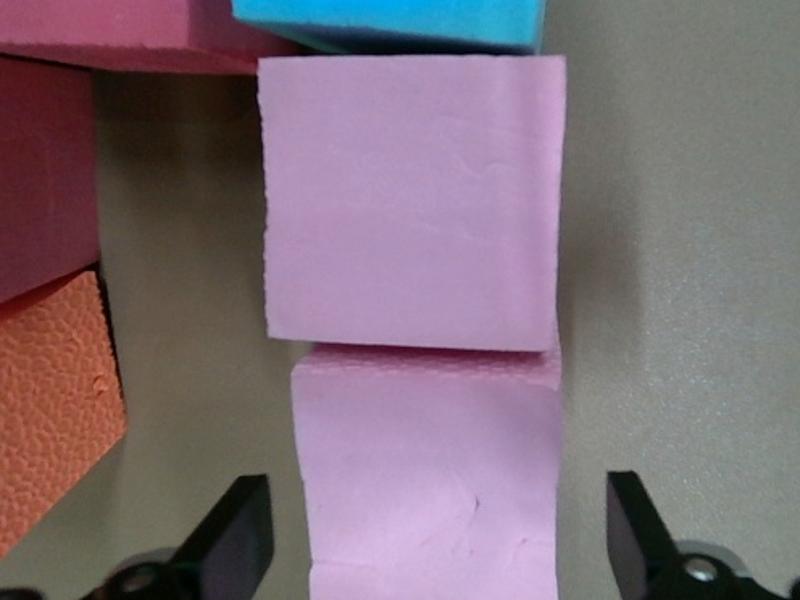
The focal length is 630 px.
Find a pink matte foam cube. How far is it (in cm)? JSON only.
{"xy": [429, 449], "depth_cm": 13.8}
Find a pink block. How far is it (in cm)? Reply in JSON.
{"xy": [415, 166], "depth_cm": 12.5}
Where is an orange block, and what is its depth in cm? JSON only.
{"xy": [42, 397], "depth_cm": 17.3}
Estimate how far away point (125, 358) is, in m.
0.205
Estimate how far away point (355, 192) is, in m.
0.127
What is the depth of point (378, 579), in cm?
14.5
